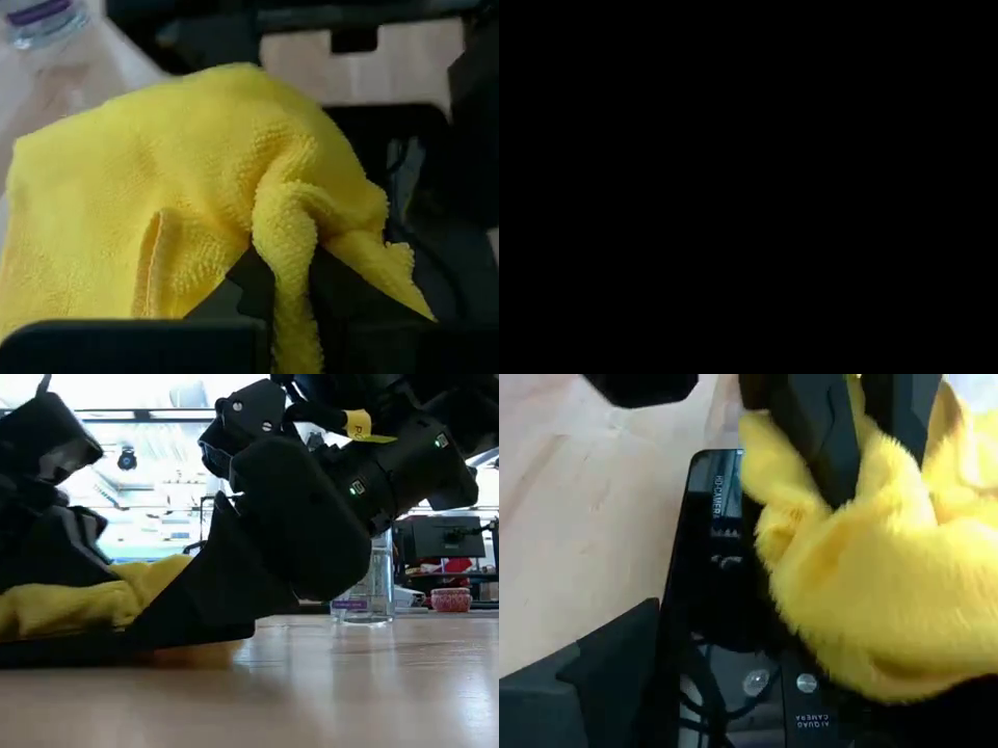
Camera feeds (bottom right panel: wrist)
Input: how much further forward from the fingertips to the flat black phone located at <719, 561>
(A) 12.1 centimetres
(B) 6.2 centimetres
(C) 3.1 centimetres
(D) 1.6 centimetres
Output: (D)
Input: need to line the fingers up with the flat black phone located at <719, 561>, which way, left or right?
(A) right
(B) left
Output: (B)
